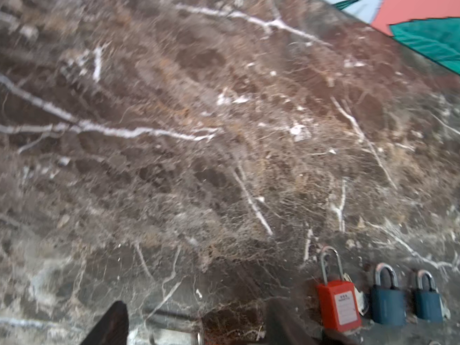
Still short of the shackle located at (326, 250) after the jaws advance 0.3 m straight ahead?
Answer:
No.
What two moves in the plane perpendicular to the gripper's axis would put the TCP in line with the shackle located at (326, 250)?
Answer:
Right 0.173 m, then down 0.127 m.
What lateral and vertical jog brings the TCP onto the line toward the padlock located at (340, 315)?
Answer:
Right 0.168 m, then down 0.164 m.
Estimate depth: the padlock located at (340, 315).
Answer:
0.268 m.
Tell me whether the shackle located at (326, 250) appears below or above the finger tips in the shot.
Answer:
Above.
